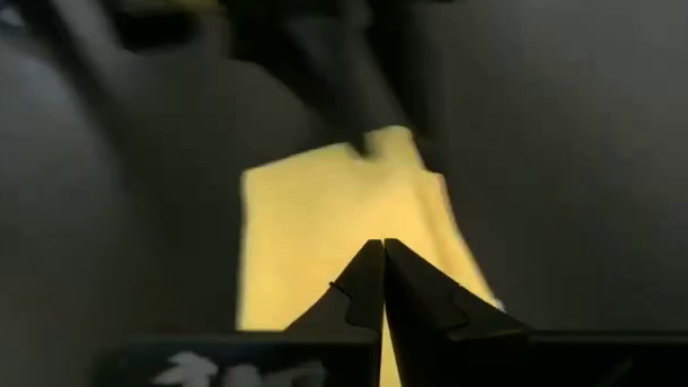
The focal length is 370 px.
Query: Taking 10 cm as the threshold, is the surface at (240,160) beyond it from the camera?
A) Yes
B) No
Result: A
